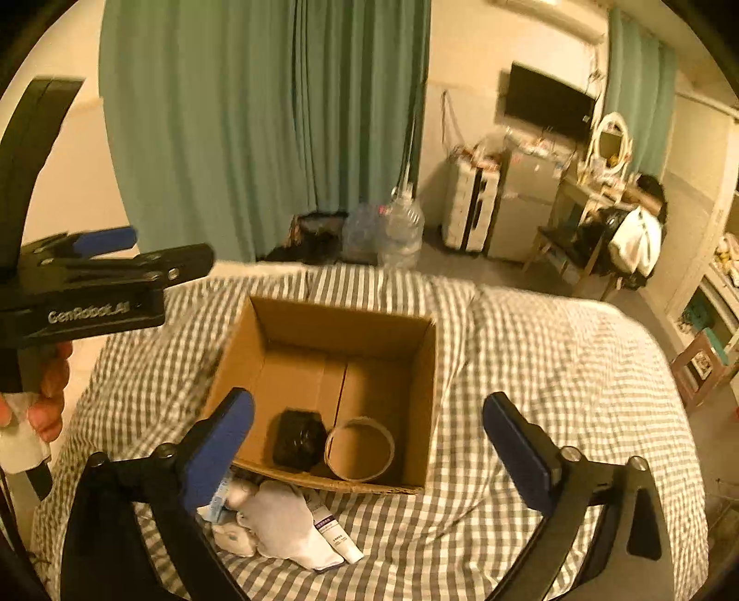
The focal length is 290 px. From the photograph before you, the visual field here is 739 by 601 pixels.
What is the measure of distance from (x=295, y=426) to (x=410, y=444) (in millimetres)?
134

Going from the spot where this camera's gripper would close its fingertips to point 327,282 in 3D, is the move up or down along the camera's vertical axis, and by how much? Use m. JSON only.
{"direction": "up", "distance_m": 0.078}

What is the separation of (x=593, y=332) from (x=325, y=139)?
1.949 metres

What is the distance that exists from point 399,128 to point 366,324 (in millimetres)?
1842

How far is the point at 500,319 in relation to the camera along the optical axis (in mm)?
444

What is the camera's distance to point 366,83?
1.463 meters

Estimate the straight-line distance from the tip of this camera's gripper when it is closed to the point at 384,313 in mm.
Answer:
191

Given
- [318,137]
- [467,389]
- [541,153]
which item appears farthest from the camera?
[318,137]

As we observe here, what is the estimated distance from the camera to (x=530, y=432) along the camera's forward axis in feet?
0.249

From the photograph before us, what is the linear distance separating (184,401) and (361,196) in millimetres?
1980

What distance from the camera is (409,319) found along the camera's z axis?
0.320 m

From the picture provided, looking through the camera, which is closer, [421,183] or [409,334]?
[409,334]

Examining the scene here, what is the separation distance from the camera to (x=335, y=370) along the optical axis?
37.8 centimetres

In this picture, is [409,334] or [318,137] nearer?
[409,334]

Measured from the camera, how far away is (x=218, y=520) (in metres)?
0.221

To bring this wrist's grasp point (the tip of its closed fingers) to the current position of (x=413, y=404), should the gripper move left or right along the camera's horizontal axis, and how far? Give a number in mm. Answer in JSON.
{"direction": "right", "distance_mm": 52}

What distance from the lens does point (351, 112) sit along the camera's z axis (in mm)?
1602

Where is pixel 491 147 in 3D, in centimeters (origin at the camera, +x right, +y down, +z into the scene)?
(89.9, -115.2, 171.5)

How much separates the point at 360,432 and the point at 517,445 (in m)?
0.281

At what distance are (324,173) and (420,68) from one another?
41.72 inches

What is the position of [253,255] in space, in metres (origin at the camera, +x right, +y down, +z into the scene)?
(-0.679, -0.286, 1.550)

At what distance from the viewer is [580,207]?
4.857 ft

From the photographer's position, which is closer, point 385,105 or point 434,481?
point 434,481

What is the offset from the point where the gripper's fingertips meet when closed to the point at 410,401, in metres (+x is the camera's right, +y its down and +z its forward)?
(0.051, 0.084, 0.209)

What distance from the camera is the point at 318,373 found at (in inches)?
14.69

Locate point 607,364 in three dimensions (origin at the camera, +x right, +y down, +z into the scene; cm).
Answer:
(45.5, 11.3, 39.0)

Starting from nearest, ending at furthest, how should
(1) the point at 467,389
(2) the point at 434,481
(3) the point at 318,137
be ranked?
(2) the point at 434,481 → (1) the point at 467,389 → (3) the point at 318,137
